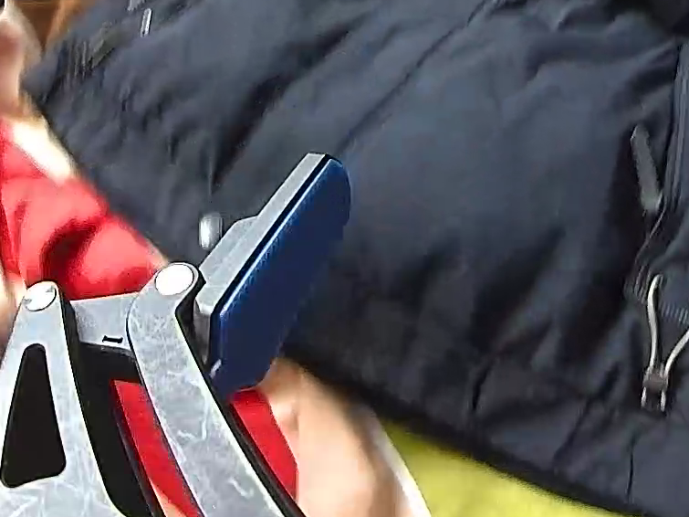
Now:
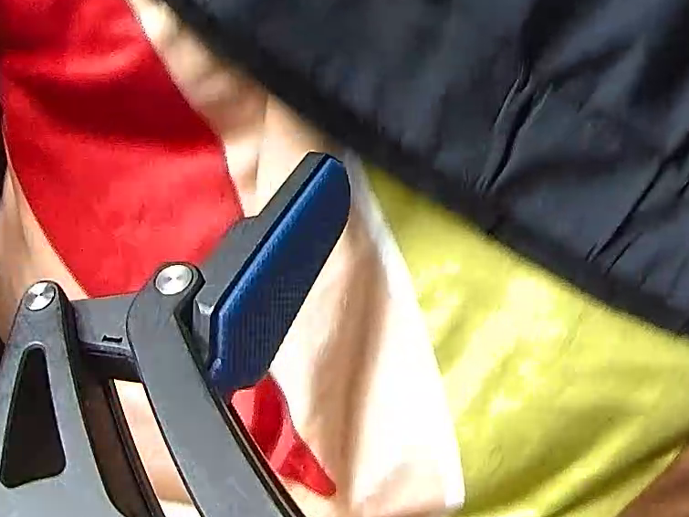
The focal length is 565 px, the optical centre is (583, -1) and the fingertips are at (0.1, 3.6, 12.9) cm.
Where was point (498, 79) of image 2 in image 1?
[461, 359]
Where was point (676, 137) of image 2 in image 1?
[596, 382]
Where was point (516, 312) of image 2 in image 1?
[501, 511]
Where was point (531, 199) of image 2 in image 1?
[499, 434]
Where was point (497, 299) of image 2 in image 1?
[486, 503]
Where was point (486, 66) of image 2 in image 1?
[451, 353]
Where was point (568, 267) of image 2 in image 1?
[535, 475]
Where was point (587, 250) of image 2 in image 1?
[545, 464]
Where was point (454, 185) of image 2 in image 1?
[444, 427]
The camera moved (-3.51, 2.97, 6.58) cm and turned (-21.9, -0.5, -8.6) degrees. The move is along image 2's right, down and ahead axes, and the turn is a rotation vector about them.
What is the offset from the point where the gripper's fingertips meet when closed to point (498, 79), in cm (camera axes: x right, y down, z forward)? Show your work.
Match in image 1: (461, 359)
Lens distortion: too large to triangulate
Estimated depth ≈ 13.8 cm
Right of the camera = (x - centre x) * depth / focal length = (498 - 583) * 13.8 / 565 = -2.1 cm
Down from the camera = (y - centre y) * depth / focal length = (79 - (-1)) * 13.8 / 565 = 2.0 cm
Offset = (right, down, depth) - fingertips = (-2.1, 2.0, 13.8) - (0.1, 3.6, 12.9) = (-2.2, -1.6, 0.9) cm
Between the fingers? maybe
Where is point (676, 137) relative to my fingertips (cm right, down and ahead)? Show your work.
Match in image 1: (596, 382)
Lens distortion: too large to triangulate
Estimated depth ≈ 14.9 cm
Right of the camera ≈ 2.5 cm
Down from the camera ≈ 3.8 cm
Offset = (right, down, depth) - fingertips = (2.5, 3.8, 14.9) - (0.1, 3.6, 12.9) = (2.4, 0.2, 2.0) cm
Between the fingers? no
